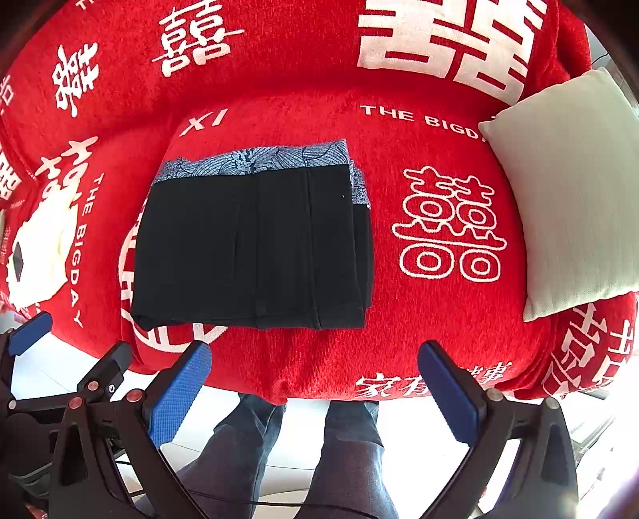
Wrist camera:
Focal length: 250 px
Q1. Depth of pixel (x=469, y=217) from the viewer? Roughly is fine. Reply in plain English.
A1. The estimated depth of pixel (x=469, y=217) from the camera is 31 centimetres.

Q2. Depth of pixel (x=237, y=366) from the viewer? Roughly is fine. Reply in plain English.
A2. The estimated depth of pixel (x=237, y=366) from the camera is 31 centimetres.

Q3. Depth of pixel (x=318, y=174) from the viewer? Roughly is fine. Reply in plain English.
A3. The estimated depth of pixel (x=318, y=174) from the camera is 25 centimetres.

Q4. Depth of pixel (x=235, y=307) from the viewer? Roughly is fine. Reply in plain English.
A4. The estimated depth of pixel (x=235, y=307) from the camera is 25 centimetres.

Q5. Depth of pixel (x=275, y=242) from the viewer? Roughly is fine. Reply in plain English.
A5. The estimated depth of pixel (x=275, y=242) from the camera is 25 centimetres.

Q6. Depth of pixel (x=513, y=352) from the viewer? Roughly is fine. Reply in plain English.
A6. The estimated depth of pixel (x=513, y=352) from the camera is 29 centimetres.

